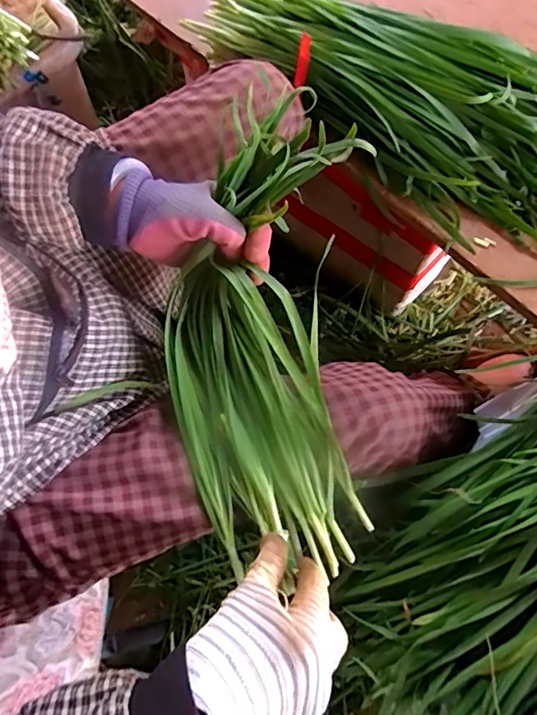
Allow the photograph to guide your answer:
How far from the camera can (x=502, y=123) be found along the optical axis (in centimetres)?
43.0

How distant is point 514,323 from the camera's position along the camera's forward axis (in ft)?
2.705

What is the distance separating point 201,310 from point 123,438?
4.99 inches

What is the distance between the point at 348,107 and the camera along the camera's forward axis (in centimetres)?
45.1

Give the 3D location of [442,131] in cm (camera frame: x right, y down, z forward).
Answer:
(17.3, -22.6, 43.8)

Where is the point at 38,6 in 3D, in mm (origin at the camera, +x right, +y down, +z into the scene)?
(-310, -473, 582)

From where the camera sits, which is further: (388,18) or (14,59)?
(14,59)

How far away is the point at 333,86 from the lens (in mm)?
442

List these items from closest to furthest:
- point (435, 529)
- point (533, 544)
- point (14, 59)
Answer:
point (533, 544), point (435, 529), point (14, 59)

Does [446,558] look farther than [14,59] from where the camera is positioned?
No

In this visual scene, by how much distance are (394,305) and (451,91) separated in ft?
1.199

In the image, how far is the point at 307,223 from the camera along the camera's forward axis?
2.522 feet

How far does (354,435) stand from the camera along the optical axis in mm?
389

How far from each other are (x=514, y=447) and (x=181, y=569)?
0.495 m

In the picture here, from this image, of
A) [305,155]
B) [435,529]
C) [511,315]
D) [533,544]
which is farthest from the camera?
[511,315]

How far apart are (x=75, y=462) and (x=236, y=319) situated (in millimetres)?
172

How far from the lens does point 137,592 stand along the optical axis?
70.6 cm

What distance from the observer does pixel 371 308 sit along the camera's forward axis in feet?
2.573

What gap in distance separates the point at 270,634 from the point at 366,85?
1.516 ft

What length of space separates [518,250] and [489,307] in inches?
16.36

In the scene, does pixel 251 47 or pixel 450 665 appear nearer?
pixel 450 665

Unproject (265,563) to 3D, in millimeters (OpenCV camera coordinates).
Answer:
(-3, 142, 334)

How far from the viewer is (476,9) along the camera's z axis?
0.595 metres
